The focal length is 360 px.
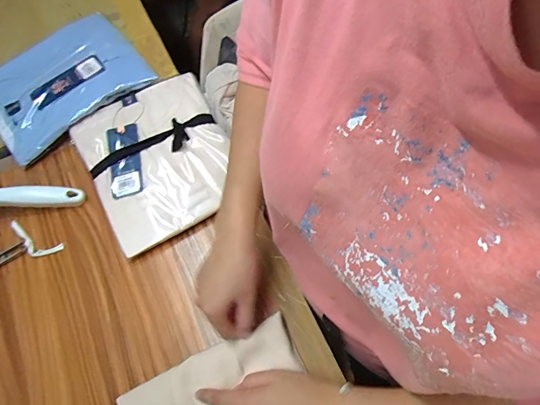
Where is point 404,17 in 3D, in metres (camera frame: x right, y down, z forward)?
(0.059, -0.081, 0.156)

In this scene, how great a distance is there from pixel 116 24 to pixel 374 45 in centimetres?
66.3

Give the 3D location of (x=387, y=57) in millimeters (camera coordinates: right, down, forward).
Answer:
(57, -70, 171)

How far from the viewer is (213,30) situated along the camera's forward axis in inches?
33.66

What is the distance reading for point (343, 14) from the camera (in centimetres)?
18.2

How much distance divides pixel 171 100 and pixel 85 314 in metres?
0.339

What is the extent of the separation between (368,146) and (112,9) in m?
0.709

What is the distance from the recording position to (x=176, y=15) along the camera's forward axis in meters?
1.659

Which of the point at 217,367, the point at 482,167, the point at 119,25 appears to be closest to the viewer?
the point at 482,167

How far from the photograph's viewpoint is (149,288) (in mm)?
493

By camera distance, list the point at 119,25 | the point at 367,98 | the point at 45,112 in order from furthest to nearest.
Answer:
1. the point at 119,25
2. the point at 45,112
3. the point at 367,98

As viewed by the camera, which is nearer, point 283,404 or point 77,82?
point 283,404

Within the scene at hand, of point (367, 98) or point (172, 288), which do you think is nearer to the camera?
point (367, 98)

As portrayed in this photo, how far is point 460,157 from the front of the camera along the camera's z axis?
0.169m

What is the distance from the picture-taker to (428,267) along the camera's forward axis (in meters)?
0.190

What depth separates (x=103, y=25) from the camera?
0.669 meters

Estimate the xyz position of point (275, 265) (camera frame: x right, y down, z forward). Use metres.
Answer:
(0.008, 0.083, 0.479)

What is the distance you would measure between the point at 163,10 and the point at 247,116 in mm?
1457

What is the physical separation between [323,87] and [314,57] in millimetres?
17

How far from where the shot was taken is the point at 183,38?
1.762 metres

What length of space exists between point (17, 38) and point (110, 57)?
0.346 m

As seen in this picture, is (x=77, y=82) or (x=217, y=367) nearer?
(x=217, y=367)

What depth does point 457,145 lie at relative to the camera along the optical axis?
16.9cm
